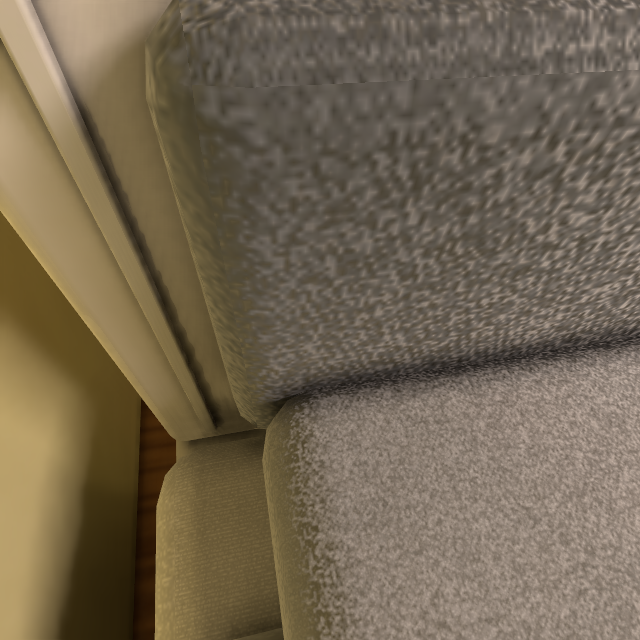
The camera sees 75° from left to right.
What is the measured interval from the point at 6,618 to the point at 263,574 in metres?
0.349

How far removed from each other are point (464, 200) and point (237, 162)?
14.4 cm

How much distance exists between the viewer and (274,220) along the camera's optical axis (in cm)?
24.6

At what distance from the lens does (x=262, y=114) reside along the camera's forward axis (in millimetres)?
196

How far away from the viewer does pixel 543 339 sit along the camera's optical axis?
476mm

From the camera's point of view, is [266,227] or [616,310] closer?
[266,227]

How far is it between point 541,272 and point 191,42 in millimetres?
311

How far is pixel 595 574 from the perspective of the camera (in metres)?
0.347

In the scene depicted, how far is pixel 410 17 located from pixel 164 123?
129 mm

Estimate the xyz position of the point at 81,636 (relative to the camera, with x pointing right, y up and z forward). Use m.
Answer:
(-0.409, -0.542, 0.712)

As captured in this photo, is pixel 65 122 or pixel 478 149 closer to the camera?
pixel 478 149

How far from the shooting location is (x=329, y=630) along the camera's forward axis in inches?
12.70

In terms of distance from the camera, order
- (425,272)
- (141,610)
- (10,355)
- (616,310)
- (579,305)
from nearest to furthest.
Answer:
(425,272) → (579,305) → (616,310) → (10,355) → (141,610)

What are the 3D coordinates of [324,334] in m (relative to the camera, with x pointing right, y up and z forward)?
(0.004, -0.013, 0.369)

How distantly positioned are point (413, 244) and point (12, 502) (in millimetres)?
646

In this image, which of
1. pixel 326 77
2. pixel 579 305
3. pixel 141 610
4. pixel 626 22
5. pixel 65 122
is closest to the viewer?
pixel 326 77

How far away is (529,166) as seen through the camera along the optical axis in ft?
0.824

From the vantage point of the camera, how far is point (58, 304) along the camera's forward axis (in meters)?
0.793

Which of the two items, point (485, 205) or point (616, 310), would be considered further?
point (616, 310)

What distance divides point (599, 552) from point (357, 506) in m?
0.210

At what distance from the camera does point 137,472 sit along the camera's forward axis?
1118 mm

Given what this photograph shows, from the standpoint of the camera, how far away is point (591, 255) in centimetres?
34.8

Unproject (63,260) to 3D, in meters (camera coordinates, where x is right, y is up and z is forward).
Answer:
(-0.228, 0.053, 0.369)
